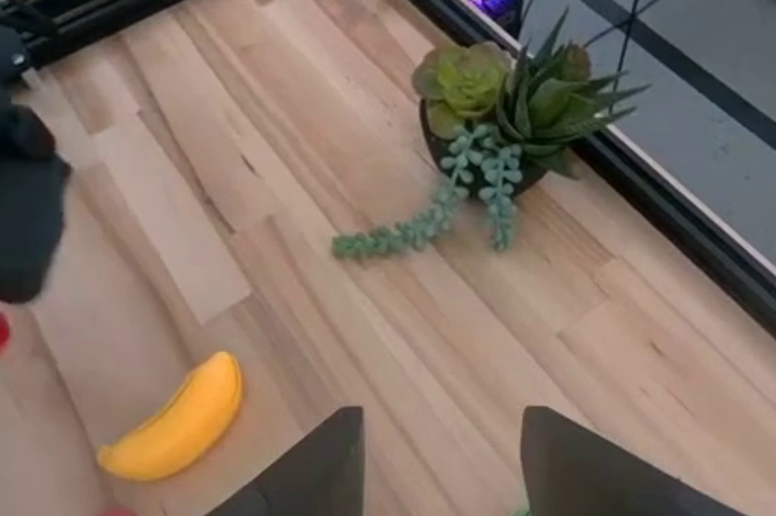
Camera frame question: should the TCP go up or down to point at the banana seen at (157, 449)?
=> down
Looking at this frame, should the TCP go left to align with the banana seen at (157, 449)?
=> Yes
Which way should I jog the tool to line it up with the leafy plant seen at (459, 77), left or right?
=> right
how far do the fingers have to go forward to get to the leafy plant seen at (459, 77)
Measure in centimeters.
=> 31.7
Tell me the along-axis distance from the gripper's tips to the banana seen at (157, 449). Measure in centimeters.
=> 19.4
